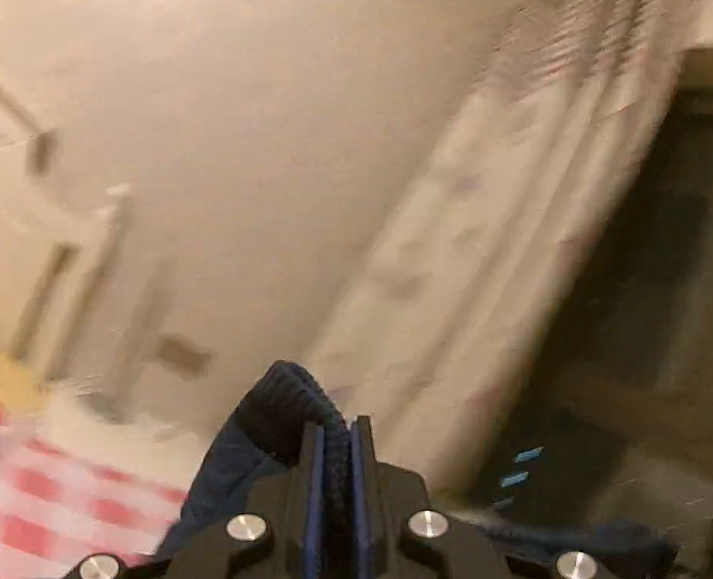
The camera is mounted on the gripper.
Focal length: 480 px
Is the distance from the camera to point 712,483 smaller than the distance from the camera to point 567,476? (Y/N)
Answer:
Y
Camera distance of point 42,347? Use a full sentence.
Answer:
Point 42,347 has a depth from the camera of 1064 millimetres.
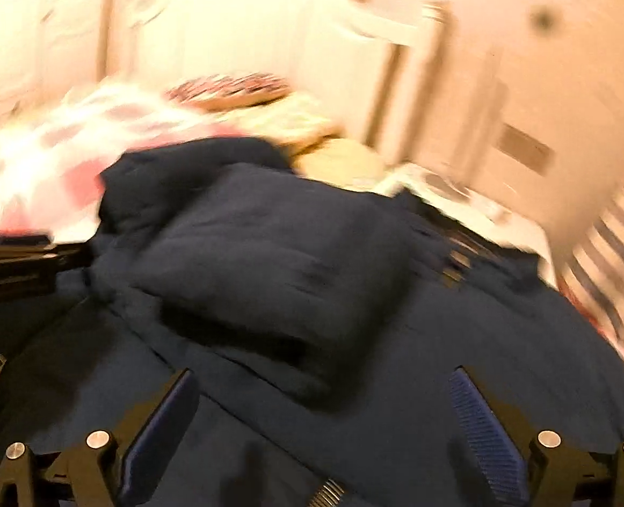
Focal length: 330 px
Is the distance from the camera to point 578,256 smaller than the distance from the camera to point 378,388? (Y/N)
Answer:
N
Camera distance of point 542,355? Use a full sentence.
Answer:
Point 542,355 has a depth from the camera of 224 millimetres.
